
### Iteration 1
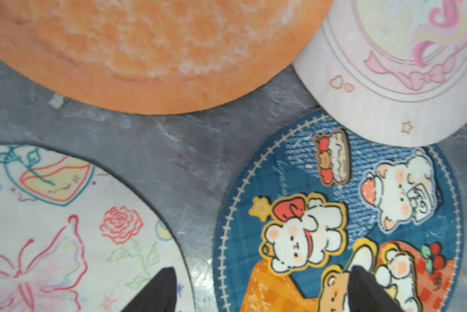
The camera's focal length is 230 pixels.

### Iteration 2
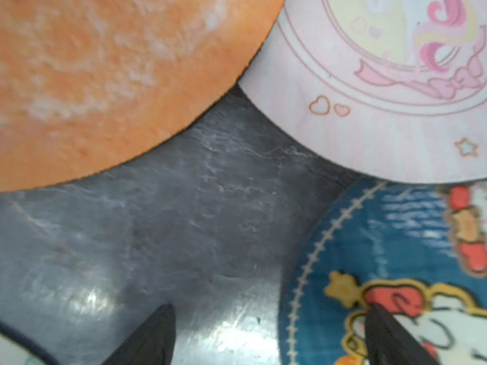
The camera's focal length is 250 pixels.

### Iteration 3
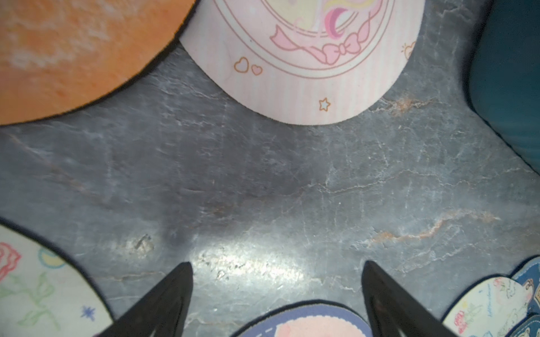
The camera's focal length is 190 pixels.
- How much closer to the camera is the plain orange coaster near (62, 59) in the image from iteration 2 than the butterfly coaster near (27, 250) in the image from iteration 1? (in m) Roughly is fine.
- 0.04 m.
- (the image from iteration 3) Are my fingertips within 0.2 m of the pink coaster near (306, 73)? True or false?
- True.

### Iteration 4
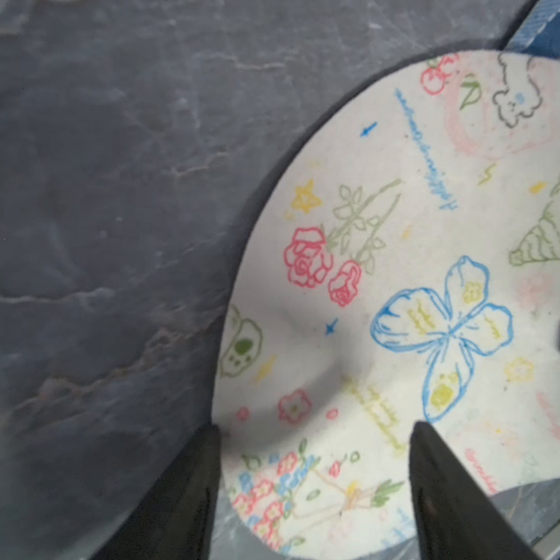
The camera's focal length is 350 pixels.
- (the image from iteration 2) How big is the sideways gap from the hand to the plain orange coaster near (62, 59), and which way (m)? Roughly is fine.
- Left by 0.06 m.
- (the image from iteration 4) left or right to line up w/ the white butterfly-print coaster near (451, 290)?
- Right.
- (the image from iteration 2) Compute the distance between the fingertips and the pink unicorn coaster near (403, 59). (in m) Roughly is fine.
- 0.12 m.
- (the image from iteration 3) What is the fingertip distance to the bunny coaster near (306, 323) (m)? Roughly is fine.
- 0.08 m.
